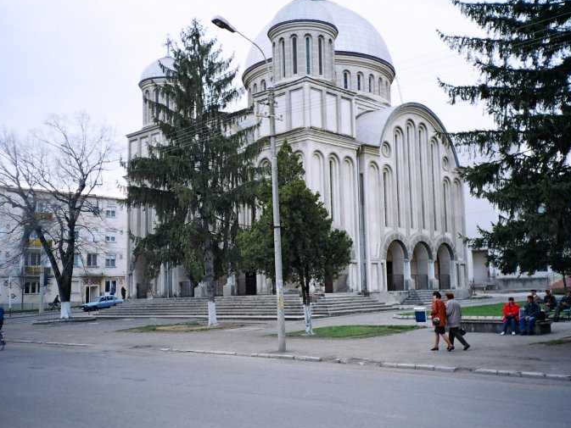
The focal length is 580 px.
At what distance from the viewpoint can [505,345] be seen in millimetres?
14837

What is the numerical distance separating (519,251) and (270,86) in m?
8.10

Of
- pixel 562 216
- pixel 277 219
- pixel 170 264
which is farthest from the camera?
pixel 170 264

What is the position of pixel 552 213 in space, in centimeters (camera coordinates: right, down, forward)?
(574, -2, 1237)

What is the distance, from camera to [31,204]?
32.8 metres

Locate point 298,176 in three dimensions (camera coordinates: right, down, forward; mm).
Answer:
(452, -1319, 20641)

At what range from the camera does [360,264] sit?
3508cm

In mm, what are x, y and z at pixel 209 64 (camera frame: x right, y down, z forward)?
(-3377, -6689, 26323)

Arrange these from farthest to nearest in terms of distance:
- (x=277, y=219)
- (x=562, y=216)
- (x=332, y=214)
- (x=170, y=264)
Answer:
1. (x=332, y=214)
2. (x=170, y=264)
3. (x=277, y=219)
4. (x=562, y=216)

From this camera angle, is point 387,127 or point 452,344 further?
point 387,127

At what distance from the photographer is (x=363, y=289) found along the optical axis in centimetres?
3491

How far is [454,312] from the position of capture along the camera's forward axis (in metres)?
14.5

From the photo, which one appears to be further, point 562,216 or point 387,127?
point 387,127

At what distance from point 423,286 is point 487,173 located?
2743 centimetres

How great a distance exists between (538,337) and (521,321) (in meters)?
0.85

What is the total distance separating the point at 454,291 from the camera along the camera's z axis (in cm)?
4057

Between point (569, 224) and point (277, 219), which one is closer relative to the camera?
point (569, 224)

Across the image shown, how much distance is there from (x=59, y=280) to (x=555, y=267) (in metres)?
27.2

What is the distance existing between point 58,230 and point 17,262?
2.74m

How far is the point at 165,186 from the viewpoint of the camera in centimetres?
2642

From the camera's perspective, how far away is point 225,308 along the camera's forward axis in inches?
1243

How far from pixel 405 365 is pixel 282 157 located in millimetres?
10028

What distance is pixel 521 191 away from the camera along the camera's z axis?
12.6m
